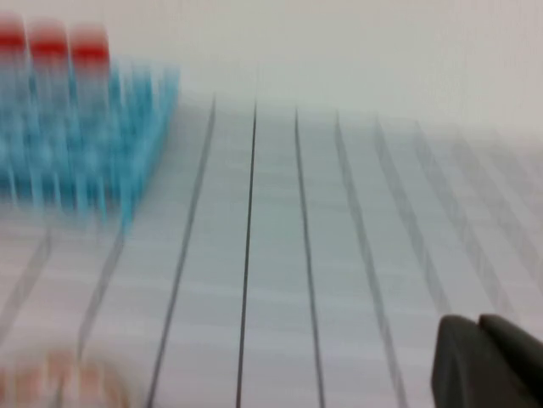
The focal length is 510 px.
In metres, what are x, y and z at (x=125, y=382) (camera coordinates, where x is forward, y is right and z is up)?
(0.289, -0.078, -0.096)

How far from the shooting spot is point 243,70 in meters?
0.604

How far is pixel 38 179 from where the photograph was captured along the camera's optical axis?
15.79 inches

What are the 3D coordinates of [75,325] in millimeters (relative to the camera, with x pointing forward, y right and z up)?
(321, -117, -72)

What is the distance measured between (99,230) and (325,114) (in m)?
0.332

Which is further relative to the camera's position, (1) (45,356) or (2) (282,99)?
(2) (282,99)

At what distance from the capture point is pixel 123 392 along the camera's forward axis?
10.80 inches

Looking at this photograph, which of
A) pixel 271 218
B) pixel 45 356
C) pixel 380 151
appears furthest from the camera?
pixel 380 151

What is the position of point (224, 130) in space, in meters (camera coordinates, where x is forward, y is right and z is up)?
(0.564, -0.044, 0.087)

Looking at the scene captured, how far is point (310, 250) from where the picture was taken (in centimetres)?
41.2

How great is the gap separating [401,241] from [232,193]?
6.08 inches

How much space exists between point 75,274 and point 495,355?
12.46 inches

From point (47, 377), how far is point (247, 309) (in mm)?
129

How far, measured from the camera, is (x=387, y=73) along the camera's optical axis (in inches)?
23.71

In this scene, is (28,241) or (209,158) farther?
(209,158)

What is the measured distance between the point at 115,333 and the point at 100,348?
0.014 meters

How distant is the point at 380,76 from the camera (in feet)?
1.984

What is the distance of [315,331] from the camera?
34.2 cm

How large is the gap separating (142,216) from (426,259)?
23.4cm

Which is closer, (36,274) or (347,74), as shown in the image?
(36,274)

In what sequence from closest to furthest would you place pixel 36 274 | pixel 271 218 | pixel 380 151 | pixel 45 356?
pixel 45 356, pixel 36 274, pixel 271 218, pixel 380 151

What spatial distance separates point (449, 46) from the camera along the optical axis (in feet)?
1.917

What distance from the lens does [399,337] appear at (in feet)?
1.140
